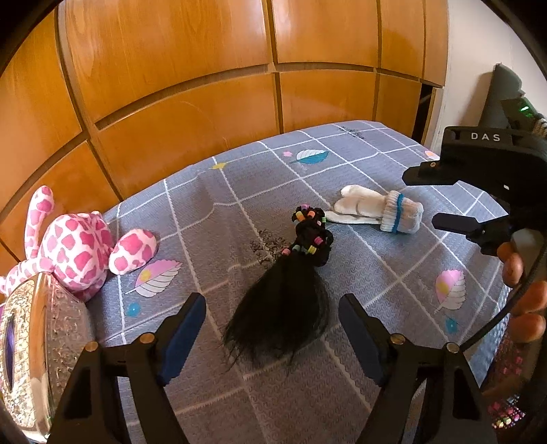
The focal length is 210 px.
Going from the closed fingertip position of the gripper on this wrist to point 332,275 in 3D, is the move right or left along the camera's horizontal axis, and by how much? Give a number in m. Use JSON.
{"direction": "right", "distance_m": 0.063}

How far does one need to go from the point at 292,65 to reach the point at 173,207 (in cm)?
39.1

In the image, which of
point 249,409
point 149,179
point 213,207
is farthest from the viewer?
point 149,179

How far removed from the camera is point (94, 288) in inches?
7.63

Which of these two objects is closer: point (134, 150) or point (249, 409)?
point (249, 409)

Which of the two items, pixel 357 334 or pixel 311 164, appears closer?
pixel 357 334

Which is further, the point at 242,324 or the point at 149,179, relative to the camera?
the point at 149,179

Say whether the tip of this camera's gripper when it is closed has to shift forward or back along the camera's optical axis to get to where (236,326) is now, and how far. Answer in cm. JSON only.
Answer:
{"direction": "forward", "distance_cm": 3.6}

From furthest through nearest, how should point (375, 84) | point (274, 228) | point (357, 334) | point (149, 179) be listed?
1. point (375, 84)
2. point (149, 179)
3. point (274, 228)
4. point (357, 334)

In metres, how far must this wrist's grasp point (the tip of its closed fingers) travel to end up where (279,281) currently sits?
0.045

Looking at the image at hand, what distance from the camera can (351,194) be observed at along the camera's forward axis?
0.850 ft

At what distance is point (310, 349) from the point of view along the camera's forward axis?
0.160 metres

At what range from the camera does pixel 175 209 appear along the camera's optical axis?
29.4 cm

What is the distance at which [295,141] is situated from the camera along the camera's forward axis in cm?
40.1

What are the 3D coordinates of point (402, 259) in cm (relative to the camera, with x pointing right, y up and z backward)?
(15.2, -2.4, -20.9)

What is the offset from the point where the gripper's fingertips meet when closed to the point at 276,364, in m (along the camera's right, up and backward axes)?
(0.004, -0.071, -0.023)

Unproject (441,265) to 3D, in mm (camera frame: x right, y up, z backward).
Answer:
(210, -33, -194)

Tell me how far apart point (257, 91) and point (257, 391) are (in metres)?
0.487

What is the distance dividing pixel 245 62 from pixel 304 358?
18.75 inches

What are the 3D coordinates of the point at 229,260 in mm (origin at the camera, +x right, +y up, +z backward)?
(-47, -25, -229)

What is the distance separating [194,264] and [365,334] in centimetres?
20.1

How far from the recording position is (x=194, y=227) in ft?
0.875

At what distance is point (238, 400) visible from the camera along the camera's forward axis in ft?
0.439

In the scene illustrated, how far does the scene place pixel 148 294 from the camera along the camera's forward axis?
20.5 centimetres

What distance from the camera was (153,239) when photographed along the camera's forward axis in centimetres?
23.5

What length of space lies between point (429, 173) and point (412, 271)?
0.395 feet

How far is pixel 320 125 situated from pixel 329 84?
12.5 cm
